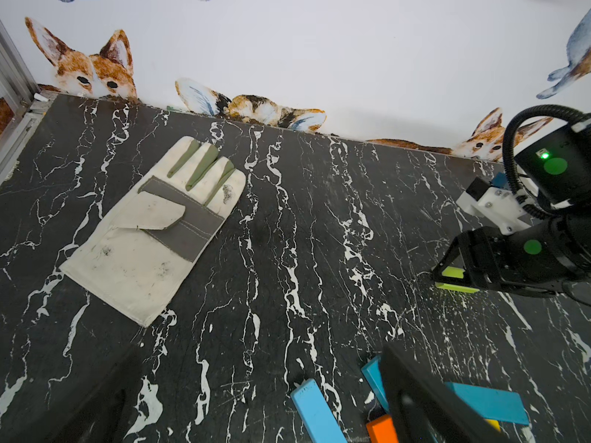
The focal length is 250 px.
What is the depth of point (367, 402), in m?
0.278
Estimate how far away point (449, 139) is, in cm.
54.6
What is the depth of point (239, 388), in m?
0.262
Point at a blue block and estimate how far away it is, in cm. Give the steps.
Pixel: (314, 411)
Opposite edges: (303, 423), (330, 409)
Apparent size = √((330 − 303)² + (423 − 409)²) = 30 px
Real size ≈ 3.0 cm
Depth = focal length × real size / apparent size = 250 × 3.0 / 30 = 25.0 cm
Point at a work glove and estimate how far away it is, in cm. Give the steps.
Pixel: (132, 265)
Opposite edges: (101, 299), (226, 158)
Apparent size = √((226 − 101)² + (299 − 158)²) = 188 px
Real size ≈ 24.2 cm
Depth = focal length × real size / apparent size = 250 × 24.2 / 188 = 32.2 cm
